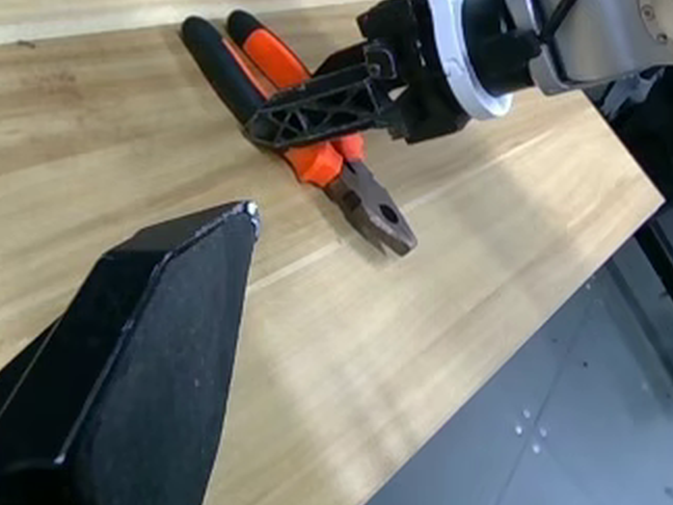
From the lens, point (84, 175) is about 0.356 metres away.
In this photo, of point (424, 348) and point (539, 17), the one closer to the camera is point (539, 17).
Of the two, point (636, 198) and point (474, 331), the farther is point (636, 198).
The camera sees point (601, 181) at a depth of 0.627 metres.
The estimated depth of point (75, 140) from the camera is 0.363 metres.
The real-world distance between point (636, 198) and point (601, 181) is approximately 0.042 metres.
